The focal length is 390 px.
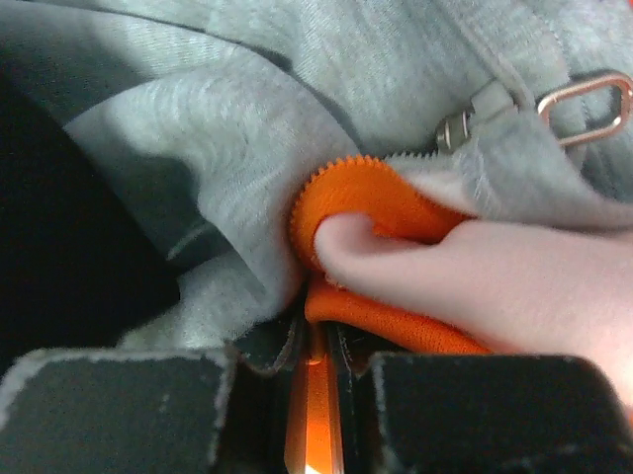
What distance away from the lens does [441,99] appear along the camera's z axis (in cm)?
11.2

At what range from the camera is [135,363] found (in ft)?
0.111

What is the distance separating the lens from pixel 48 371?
34 millimetres

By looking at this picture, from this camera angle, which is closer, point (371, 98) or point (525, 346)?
point (525, 346)

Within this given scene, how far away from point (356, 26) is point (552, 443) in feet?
0.373

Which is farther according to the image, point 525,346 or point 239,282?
point 239,282

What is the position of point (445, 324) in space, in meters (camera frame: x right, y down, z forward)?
(0.029, 0.020, 0.091)

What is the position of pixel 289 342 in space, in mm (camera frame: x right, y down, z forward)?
(-7, 24, 89)

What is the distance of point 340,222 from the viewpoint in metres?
0.105

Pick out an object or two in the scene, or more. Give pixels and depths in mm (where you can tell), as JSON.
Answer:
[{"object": "pale pink cloth", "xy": [515, 276]}, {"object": "light grey zipped sweatshirt", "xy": [247, 147], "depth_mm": 107}]

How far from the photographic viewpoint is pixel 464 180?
101mm

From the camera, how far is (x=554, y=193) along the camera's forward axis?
0.307 ft

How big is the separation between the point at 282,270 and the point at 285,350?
0.034m

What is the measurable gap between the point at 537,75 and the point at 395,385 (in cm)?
10.7

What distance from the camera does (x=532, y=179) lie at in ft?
0.311

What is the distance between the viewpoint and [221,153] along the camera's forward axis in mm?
112

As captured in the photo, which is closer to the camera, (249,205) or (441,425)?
(441,425)
